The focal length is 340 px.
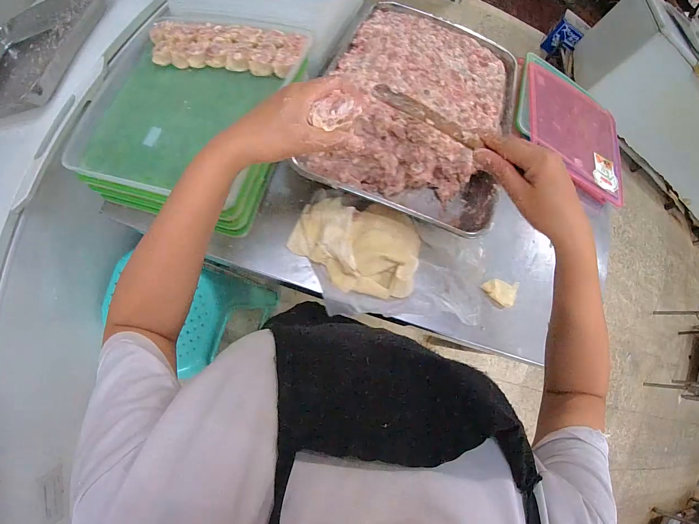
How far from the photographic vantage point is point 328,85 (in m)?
0.277

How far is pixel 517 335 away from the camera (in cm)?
54.6

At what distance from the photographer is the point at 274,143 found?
277mm

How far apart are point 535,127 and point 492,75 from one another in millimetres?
138

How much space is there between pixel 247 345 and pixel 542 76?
84.4 cm

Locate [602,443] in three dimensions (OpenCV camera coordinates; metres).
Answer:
(0.241, 0.170, 0.224)

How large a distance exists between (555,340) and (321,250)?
35.0cm

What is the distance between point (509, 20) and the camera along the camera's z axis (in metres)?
1.859

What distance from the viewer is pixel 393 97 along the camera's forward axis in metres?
0.273

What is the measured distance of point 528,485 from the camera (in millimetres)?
187

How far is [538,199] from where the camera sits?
0.266 metres

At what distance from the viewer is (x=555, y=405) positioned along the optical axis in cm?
30.7

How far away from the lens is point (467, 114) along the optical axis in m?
0.530

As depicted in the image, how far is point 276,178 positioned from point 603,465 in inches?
23.14

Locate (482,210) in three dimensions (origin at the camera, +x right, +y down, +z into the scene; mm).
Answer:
(214, -87, 521)

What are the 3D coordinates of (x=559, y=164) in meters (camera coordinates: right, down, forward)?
(0.186, -0.092, 0.257)

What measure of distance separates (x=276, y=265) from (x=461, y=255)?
0.995 ft

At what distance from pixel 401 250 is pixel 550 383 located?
11.36 inches
